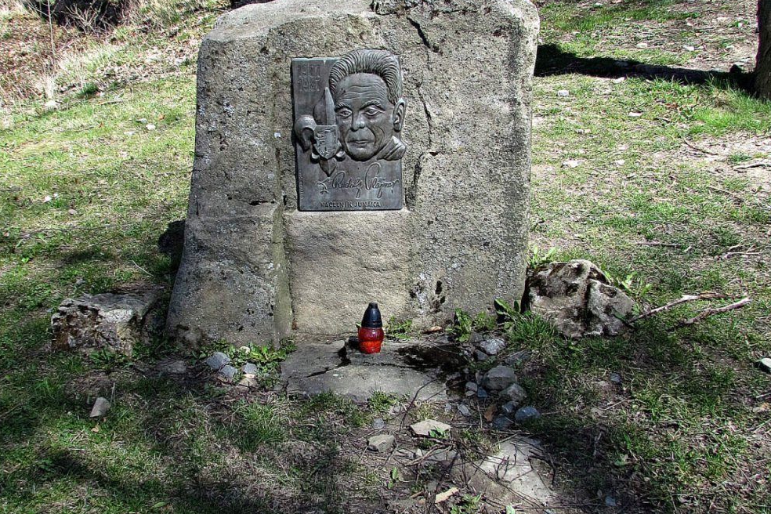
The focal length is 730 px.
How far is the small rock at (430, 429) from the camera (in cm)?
290.0
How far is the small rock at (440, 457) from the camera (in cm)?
276.0
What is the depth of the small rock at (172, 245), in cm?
453.5
